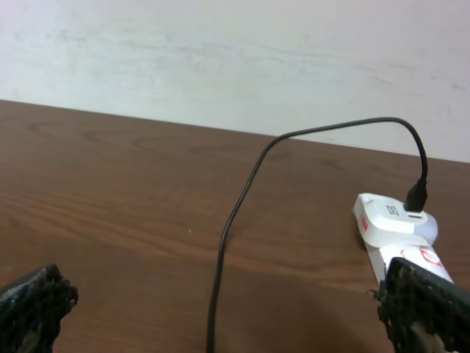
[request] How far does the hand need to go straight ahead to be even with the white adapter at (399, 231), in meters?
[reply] Close to 0.192 m.
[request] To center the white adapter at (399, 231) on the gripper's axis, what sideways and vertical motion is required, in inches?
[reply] It's 7.1 in right and 4.4 in down in the gripper's frame.
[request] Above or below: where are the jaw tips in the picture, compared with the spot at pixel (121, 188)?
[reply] In the picture, the jaw tips are below the spot at pixel (121, 188).
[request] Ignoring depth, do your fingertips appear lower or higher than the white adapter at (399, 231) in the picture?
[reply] The fingertips are lower in the picture.
